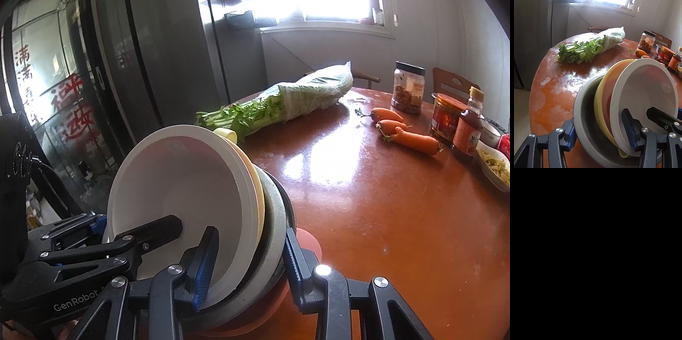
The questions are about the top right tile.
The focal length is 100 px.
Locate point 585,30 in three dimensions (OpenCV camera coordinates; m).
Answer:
(-0.185, -0.757, 1.224)

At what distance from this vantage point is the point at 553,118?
6.16 inches

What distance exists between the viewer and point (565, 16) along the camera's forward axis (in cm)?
92.9

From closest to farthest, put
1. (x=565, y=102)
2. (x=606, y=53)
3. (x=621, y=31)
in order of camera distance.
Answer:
(x=565, y=102) < (x=606, y=53) < (x=621, y=31)

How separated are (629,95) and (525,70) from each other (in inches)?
44.56

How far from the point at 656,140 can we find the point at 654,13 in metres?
1.693

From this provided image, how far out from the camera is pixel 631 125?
0.083m

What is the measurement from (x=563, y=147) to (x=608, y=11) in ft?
4.770

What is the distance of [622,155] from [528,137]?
9.4cm

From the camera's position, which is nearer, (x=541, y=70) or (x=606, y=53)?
(x=541, y=70)

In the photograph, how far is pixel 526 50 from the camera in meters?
0.696

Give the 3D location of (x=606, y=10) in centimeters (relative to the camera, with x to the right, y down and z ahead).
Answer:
(9.9, -100.7, 104.8)

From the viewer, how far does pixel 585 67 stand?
11.58 inches

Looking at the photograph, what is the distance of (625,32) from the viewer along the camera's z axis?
1.270 metres

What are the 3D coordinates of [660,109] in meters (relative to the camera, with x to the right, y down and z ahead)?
(0.094, 0.039, 0.120)

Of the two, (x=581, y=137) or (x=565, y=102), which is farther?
(x=565, y=102)

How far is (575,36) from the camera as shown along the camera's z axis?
1.759 ft

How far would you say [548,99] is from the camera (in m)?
0.183

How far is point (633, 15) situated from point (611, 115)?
1.510m

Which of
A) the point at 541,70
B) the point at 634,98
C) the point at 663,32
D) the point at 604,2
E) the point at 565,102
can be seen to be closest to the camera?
the point at 634,98

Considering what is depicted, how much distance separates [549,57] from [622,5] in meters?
1.376

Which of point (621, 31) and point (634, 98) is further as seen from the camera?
point (621, 31)

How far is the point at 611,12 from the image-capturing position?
3.497ft
